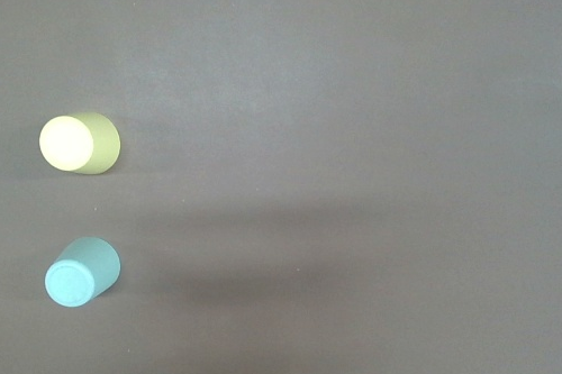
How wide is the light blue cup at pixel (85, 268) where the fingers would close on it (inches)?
2.5 inches
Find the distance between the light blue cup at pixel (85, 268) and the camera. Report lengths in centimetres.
48.5 centimetres
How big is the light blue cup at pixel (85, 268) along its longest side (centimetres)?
9.9 centimetres
